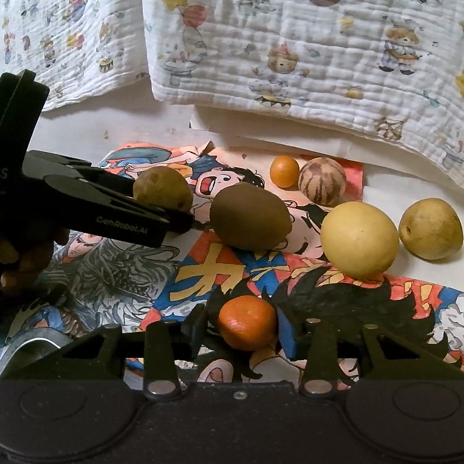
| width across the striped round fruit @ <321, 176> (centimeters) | 5 |
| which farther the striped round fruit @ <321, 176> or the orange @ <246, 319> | striped round fruit |
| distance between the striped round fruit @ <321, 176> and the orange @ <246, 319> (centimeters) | 17 |
